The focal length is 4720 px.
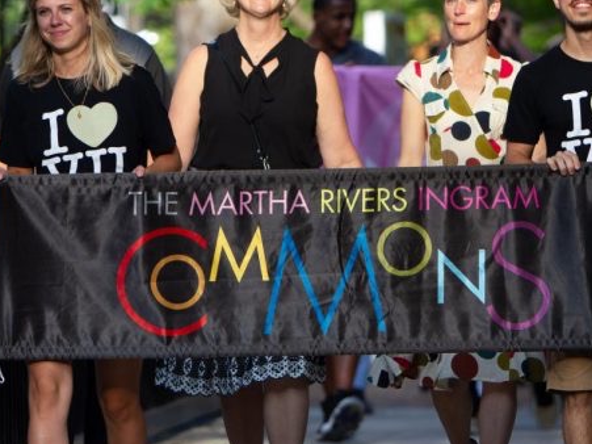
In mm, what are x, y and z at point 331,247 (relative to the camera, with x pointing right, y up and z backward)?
(118, -85, -15742)

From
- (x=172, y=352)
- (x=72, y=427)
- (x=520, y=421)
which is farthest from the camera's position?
(x=520, y=421)

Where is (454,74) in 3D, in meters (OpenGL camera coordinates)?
(0.60, 0.56, -17.78)

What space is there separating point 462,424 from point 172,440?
799 cm

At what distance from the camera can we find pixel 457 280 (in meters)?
15.6

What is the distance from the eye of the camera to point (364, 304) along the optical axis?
15.7 m

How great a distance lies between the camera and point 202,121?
17.1 metres

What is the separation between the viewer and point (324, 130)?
56.2 feet

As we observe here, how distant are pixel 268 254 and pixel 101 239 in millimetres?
559

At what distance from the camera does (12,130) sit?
16246mm

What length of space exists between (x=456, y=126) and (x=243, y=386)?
1.47 meters

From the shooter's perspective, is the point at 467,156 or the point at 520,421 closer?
the point at 467,156

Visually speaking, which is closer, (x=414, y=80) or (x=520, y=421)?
(x=414, y=80)

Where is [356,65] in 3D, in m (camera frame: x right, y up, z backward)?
(0.34, 0.88, -26.45)

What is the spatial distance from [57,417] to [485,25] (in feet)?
9.31

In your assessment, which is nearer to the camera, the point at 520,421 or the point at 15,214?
the point at 15,214

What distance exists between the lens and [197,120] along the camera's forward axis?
17.1 metres

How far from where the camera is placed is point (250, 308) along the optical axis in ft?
51.5

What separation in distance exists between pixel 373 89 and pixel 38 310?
11.2 meters

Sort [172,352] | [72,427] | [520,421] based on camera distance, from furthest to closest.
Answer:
[520,421], [72,427], [172,352]

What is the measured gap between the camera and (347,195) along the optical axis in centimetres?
1576

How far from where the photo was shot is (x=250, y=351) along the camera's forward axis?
15.6 m

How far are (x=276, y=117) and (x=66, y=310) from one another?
5.02ft
